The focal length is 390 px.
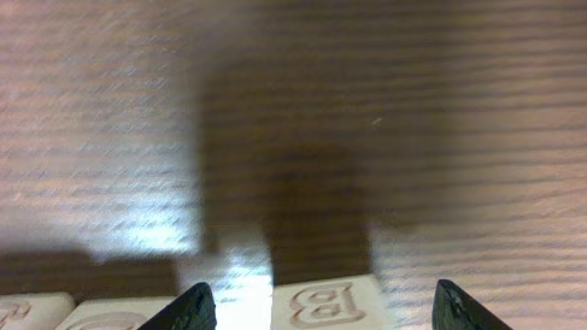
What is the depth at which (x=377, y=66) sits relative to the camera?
0.11m

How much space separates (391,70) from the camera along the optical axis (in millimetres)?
107

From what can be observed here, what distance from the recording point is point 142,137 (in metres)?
0.11

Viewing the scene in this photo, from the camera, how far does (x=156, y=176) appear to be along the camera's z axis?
110 mm

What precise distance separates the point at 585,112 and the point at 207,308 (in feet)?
0.39

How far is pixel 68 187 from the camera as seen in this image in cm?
11.0

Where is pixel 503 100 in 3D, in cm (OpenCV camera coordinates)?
(6.0, -1.8, 10.9)

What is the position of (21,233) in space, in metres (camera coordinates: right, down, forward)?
(-0.075, 0.019, 0.112)

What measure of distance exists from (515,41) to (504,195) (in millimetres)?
44

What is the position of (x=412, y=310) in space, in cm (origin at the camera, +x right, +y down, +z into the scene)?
(3.7, 4.5, 11.8)

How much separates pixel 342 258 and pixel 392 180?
0.03m

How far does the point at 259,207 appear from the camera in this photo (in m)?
0.11

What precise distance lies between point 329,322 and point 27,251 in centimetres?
8.6

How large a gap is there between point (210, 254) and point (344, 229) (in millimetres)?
39

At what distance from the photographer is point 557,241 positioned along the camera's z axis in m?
0.12

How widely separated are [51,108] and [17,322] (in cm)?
5.5

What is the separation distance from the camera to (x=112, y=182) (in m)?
0.11

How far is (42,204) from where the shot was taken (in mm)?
111
